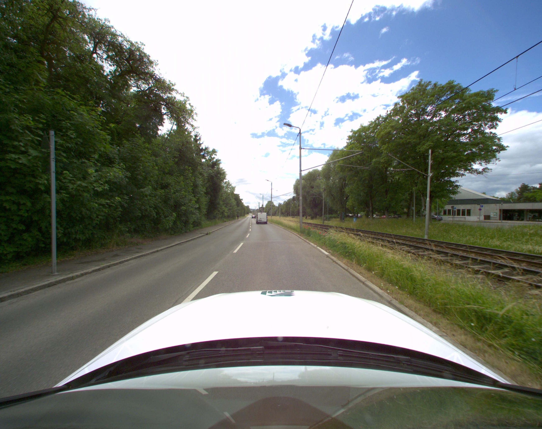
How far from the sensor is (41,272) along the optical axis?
5.36m

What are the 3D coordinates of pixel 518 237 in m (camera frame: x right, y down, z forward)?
(15.99, 1.59, 13.33)

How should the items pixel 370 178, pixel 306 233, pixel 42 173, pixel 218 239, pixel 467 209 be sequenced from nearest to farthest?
pixel 42 173
pixel 218 239
pixel 306 233
pixel 370 178
pixel 467 209

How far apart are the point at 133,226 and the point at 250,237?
687 centimetres

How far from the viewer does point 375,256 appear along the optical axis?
5254 mm

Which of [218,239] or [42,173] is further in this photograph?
[218,239]

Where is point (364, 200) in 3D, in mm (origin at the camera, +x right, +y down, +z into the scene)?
(15230, -2073, 34266)

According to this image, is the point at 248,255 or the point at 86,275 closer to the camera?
the point at 86,275

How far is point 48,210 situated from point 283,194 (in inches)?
1523

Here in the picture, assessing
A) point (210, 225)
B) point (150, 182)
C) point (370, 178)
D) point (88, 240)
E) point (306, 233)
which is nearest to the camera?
point (88, 240)

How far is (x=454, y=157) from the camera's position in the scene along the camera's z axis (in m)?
20.0

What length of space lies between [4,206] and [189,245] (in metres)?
6.42

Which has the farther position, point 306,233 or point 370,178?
point 370,178

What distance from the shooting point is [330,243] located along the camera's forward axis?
355 inches

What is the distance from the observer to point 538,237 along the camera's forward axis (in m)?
12.3

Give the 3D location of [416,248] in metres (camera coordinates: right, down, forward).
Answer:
(7.96, 1.93, 11.38)

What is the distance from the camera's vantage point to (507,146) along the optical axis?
61.4ft

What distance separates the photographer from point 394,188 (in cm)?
2935

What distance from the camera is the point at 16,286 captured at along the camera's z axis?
4339 mm

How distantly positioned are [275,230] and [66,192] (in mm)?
15112

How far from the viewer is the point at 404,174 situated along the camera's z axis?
23.8 metres

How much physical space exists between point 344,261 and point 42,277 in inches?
314

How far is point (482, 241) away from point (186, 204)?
22117 mm
